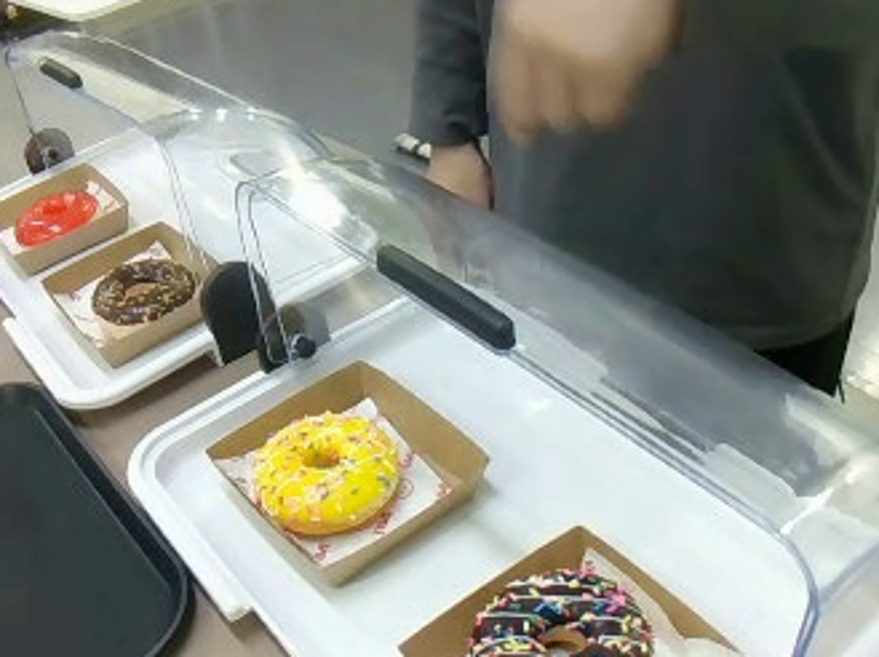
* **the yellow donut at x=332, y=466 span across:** 8.8 cm
